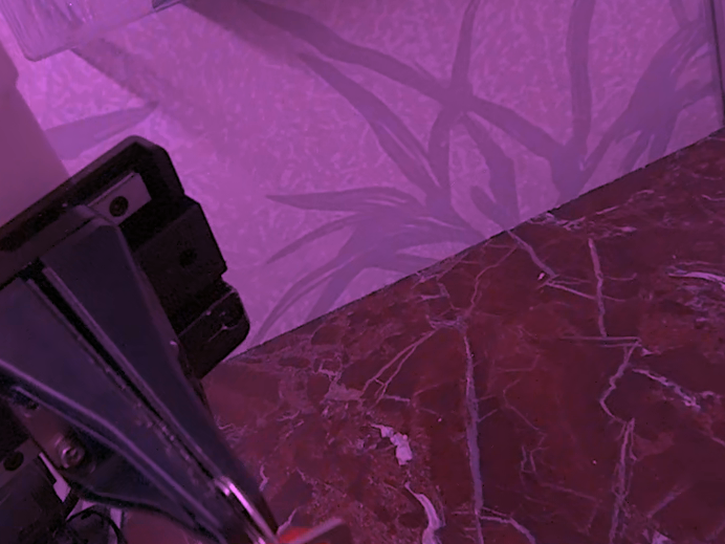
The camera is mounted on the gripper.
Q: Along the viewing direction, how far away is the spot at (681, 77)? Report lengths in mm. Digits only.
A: 826
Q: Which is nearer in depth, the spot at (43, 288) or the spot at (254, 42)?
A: spot at (43, 288)
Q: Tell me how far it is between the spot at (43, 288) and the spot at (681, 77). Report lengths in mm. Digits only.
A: 810
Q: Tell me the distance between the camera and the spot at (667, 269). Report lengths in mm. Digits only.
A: 618
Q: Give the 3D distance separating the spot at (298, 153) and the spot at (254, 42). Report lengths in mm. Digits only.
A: 118
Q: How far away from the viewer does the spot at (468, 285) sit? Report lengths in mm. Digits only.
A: 695
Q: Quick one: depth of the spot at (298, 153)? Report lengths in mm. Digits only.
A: 752
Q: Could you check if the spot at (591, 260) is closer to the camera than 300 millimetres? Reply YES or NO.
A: NO
